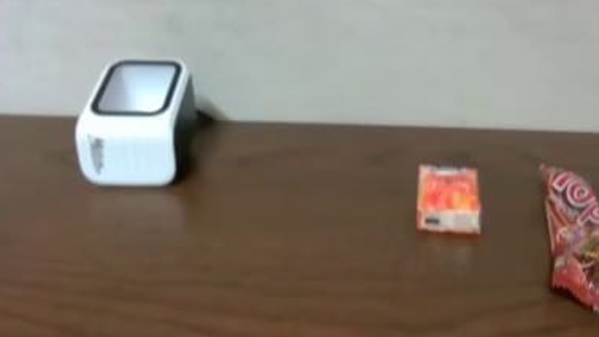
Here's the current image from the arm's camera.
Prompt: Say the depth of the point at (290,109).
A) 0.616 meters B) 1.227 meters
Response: A

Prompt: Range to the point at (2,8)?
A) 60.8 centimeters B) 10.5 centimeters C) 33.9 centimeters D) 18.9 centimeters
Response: A

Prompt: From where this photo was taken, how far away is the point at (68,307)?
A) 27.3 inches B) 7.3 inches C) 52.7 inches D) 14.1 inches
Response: D

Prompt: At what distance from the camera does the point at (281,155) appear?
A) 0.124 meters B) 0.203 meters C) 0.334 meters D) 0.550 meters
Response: D

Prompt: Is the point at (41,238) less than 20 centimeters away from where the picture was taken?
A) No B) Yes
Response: A

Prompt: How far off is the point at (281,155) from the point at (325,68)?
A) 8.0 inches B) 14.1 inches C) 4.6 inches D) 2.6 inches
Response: C

